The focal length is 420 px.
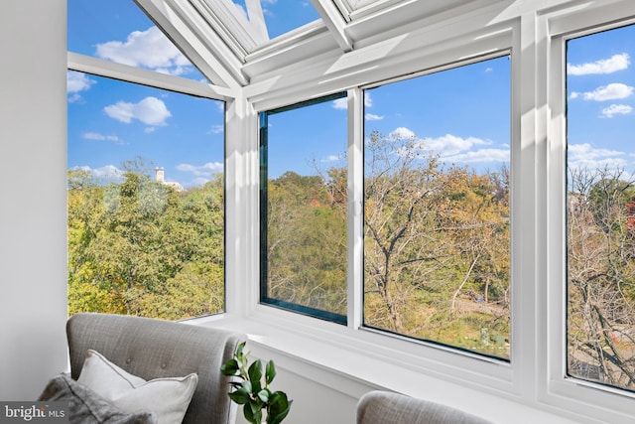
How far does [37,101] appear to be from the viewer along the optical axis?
149 centimetres

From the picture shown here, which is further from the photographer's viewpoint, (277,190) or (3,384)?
(277,190)

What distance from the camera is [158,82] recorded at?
195 centimetres

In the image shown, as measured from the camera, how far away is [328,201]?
6.23 ft

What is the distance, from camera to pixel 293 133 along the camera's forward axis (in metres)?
2.05

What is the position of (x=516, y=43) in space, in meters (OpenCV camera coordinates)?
(0.61, -0.52, 1.27)

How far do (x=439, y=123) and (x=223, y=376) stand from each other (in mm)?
1132

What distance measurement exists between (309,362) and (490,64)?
1.26 metres

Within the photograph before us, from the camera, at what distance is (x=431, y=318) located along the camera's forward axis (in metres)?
1.52

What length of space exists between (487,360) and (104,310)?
5.13 ft

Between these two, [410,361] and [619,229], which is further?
[410,361]

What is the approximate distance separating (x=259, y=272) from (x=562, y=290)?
1.45 metres

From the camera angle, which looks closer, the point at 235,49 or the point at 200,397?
the point at 200,397

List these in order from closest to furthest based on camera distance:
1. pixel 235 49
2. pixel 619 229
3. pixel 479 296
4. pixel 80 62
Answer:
pixel 619 229 → pixel 479 296 → pixel 80 62 → pixel 235 49

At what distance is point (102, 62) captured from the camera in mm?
1776

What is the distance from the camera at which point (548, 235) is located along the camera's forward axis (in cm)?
120

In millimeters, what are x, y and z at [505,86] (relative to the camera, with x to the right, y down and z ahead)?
(608, -404, 1346)

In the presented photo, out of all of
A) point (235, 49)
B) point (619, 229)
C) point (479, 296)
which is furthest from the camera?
point (235, 49)

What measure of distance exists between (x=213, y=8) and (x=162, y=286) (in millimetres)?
1355

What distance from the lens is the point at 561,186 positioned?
4.00 ft

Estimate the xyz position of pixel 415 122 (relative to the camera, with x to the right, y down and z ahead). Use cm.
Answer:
(37, -34, 157)

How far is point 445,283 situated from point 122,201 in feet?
4.70

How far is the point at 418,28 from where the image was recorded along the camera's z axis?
1493mm
